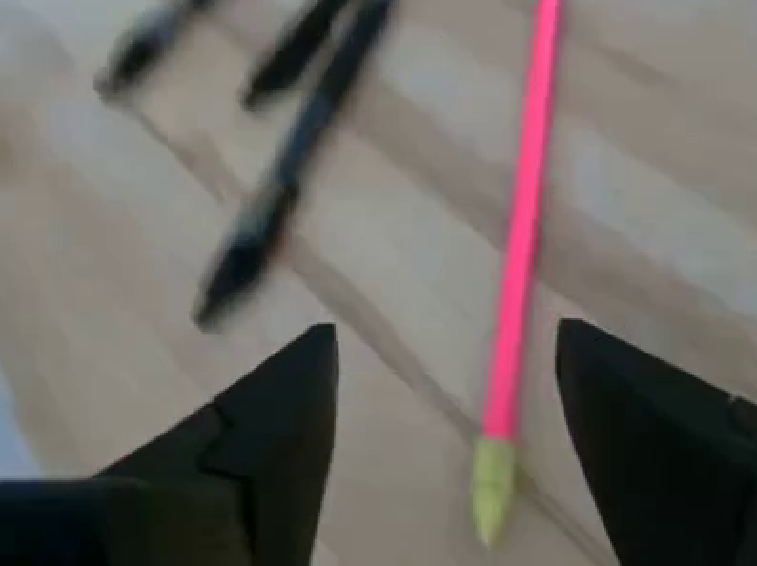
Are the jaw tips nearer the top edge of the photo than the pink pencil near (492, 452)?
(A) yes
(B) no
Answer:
A
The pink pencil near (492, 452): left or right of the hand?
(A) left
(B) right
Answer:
B
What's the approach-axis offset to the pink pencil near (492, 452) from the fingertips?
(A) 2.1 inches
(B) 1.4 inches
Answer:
B
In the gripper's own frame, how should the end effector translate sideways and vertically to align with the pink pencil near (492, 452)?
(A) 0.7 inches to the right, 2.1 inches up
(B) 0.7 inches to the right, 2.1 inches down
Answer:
B
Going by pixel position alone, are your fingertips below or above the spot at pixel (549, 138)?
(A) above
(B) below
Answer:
B
